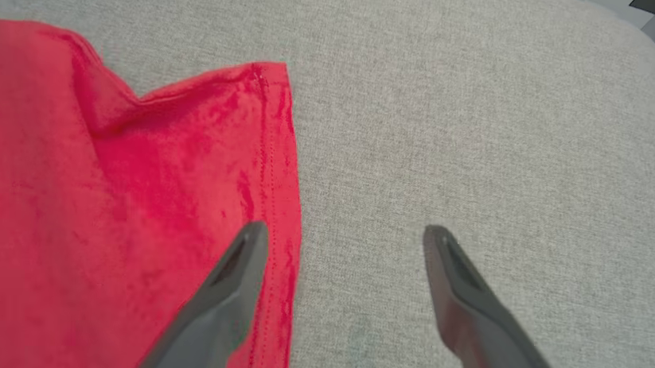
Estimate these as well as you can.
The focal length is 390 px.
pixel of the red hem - x=278, y=176
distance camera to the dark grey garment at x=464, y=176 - Not in view
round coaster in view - No
